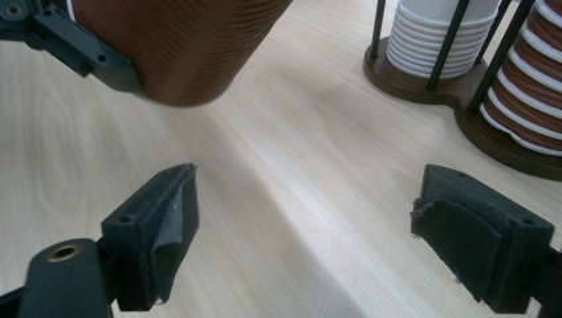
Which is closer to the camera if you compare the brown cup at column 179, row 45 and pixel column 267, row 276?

the brown cup at column 179, row 45

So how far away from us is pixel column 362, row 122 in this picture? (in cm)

23.4 cm

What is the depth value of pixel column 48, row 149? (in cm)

23.4 cm

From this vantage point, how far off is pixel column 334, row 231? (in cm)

17.3 cm

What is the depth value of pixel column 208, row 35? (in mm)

102 mm

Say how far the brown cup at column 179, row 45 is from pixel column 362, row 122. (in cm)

16.5 cm

